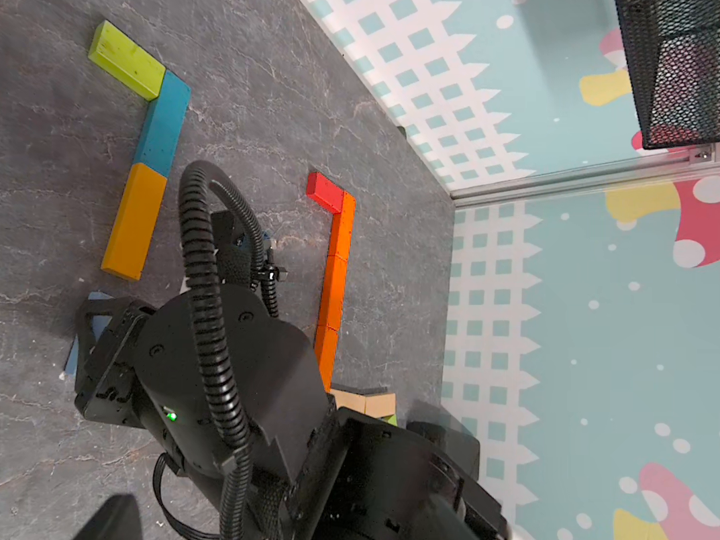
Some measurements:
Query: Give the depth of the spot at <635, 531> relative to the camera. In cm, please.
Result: 75.7 cm.
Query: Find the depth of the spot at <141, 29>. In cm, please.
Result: 37.2 cm.
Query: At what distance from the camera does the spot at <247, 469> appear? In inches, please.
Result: 6.0 in.
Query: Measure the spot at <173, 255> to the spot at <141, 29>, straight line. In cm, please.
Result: 19.2 cm.
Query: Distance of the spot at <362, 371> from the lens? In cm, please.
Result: 66.8 cm.
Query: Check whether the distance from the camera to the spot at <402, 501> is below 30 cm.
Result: Yes.
